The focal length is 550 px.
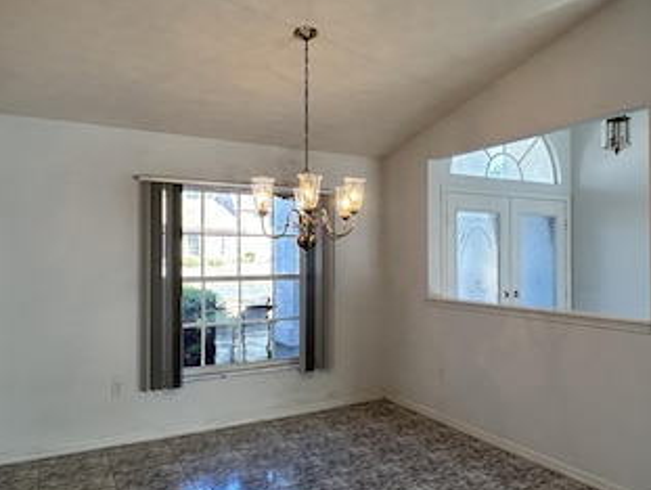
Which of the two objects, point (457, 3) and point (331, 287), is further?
point (331, 287)

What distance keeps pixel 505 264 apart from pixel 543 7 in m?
3.22

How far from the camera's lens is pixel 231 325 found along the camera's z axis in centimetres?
498

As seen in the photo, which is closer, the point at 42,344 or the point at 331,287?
the point at 42,344

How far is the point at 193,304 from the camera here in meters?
4.84

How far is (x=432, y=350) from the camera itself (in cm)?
485

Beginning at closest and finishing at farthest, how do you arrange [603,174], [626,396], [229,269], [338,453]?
[626,396] → [338,453] → [229,269] → [603,174]

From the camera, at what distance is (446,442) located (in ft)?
13.7

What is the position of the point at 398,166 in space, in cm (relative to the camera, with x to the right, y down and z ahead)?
(75, -76, 531)

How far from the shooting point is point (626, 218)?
18.9ft

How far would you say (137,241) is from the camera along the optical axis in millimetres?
4614

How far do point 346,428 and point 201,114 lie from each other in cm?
280

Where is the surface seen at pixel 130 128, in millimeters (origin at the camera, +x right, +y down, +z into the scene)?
(-1489, -915, 4611)

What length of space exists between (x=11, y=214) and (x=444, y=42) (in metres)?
3.28

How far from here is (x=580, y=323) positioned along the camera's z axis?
334 centimetres

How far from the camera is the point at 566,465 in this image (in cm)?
342

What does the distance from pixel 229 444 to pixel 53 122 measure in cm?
276

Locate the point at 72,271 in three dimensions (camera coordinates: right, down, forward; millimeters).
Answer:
(-1850, 202, 4424)

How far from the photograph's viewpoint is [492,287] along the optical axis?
580 centimetres

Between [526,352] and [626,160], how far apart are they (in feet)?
10.8

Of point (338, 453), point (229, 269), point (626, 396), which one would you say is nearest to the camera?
point (626, 396)

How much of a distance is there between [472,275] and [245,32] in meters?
3.46

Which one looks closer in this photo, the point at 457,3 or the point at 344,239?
the point at 457,3
